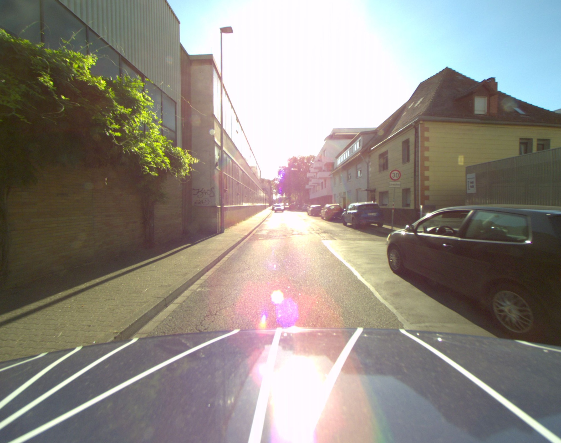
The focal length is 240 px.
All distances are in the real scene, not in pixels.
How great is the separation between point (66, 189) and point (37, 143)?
4.59ft

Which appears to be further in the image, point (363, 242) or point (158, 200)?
point (363, 242)

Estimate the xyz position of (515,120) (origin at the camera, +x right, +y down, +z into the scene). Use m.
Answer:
(13.95, -6.00, 13.96)

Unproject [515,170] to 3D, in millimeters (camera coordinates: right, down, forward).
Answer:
(7885, -1734, 7969)

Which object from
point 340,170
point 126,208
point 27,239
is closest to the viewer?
point 27,239

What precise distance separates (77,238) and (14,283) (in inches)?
52.9

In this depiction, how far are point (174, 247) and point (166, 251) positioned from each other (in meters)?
0.58

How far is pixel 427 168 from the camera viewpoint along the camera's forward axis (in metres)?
13.2

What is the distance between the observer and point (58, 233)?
4.82 meters

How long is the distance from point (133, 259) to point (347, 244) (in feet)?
21.2

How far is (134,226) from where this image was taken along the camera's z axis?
7106mm

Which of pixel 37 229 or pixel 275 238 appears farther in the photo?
pixel 275 238

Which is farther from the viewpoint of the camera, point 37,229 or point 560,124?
point 560,124

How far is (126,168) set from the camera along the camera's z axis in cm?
512

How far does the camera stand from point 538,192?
289 inches

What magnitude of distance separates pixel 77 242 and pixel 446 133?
16.8 meters

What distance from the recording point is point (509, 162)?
822 centimetres

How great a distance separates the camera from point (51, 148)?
3855 millimetres

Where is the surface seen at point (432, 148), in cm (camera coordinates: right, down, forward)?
(844, -408, 1315)

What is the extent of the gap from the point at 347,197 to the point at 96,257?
27284mm

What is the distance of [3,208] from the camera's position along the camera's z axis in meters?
3.86

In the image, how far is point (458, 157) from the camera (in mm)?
13476

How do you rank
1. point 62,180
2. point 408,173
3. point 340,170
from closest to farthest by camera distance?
point 62,180
point 408,173
point 340,170
